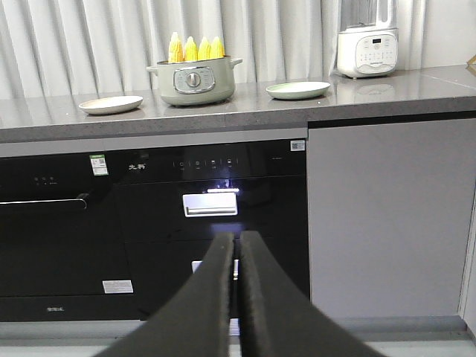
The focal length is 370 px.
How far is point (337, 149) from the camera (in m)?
1.036
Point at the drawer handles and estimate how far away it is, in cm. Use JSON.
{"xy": [211, 204], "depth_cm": 113.4}
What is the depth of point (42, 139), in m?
1.091
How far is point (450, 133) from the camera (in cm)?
99.4
